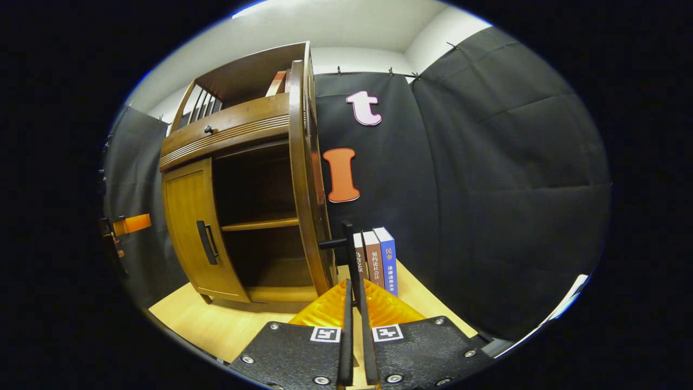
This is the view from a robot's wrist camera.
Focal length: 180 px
> Could you estimate how far the spot at pixel column 211, row 246 is from the camera? (Unit: centimetres) Roughly is fine. Answer in a sentence.
The spot at pixel column 211, row 246 sits about 38 cm away.
> Report the point-to-point distance between the spot at pixel column 471, row 259 and the spot at pixel column 448, row 168. (Unit: centimetres) Roughly is fine. Tell me briefly.
About 59 cm apart.
> Which of these is closer to the viewer: the spot at pixel column 388, row 305 or the spot at pixel column 471, row 259? Answer in a sentence.
The spot at pixel column 388, row 305 is closer to the camera.
